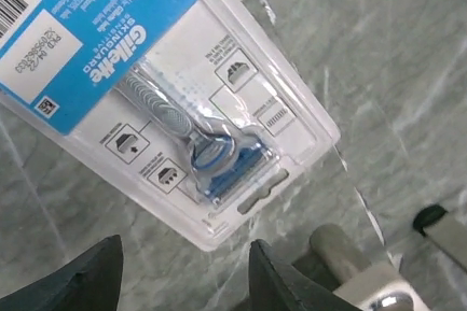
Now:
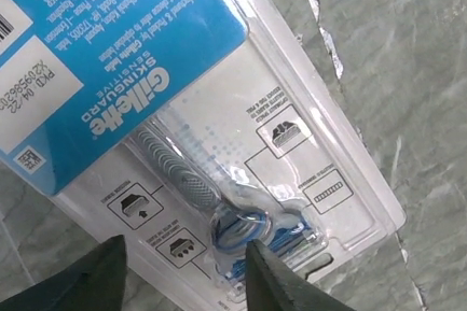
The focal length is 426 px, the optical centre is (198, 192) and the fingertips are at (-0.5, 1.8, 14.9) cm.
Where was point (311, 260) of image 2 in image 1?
[271, 175]
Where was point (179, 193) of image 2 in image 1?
[162, 124]
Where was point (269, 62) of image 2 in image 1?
[218, 16]
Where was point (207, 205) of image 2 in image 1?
[184, 131]
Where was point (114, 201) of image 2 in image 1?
[110, 141]
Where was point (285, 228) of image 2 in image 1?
[246, 147]
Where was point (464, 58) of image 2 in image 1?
[365, 0]
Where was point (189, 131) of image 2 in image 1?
[163, 77]
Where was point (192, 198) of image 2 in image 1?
[172, 127]
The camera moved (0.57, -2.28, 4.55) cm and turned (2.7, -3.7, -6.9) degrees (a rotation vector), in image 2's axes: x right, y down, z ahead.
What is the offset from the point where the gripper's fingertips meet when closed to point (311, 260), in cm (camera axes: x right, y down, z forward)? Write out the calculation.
In image 1: (271, 175)
Lens distortion: small
With the camera's turn undone = (271, 175) rotated by (-2.7, 3.7, 6.9) degrees = (300, 206)
Parallax in y = 206 − 260 = -54 px
Pixels from centre = 206 − 192 = 14 px
Depth = (focal length × move down − pixels from centre × move ahead) ÷ parallax = (426 × (-2.28) − 14 × 4.55) ÷ (-54) = (-971.28 − 63.7) ÷ (-54) = -1034.98 ÷ (-54) = 19.2 cm
Right of the camera = (x − centre x) × depth ÷ focal length = (311 − 198) × 19.2 ÷ 426 = 5.1 cm
Down from the camera = (y − centre y) × depth ÷ focal length = (260 − 192) × 19.2 ÷ 426 = 3.1 cm
Offset = (right, down, depth) − fingertips = (5.1, 3.1, 19.2) − (-0.5, 1.8, 14.9) = (5.6, 1.3, 4.3) cm
If I closed now, would that point be between the fingertips? no
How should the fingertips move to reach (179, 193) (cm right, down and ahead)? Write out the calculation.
In image 1: (162, 124)
Lens distortion: small
With the camera's turn undone = (162, 124) rotated by (-2.7, 3.7, 6.9) degrees = (197, 142)
Parallax in y = 142 − 193 = -51 px
Pixels from centre = 142 − 192 = -50 px
Depth = (focal length × move down − pixels from centre × move ahead) ÷ parallax = (426 × (-2.28) − (-50) × 4.55) ÷ (-51) = (-971.28 − (-227.5)) ÷ (-51) = -743.78 ÷ (-51) = 14.6 cm
Right of the camera = (x − centre x) × depth ÷ focal length = (179 − 198) × 14.6 ÷ 426 = -0.7 cm
Down from the camera = (y − centre y) × depth ÷ focal length = (193 − 192) × 14.6 ÷ 426 = 0.0 cm
Offset = (right, down, depth) − fingertips = (-0.7, 0.0, 14.6) − (-0.5, 1.8, 14.9) = (-0.2, -1.8, -0.3) cm
If I closed now, would that point be between the fingertips? maybe
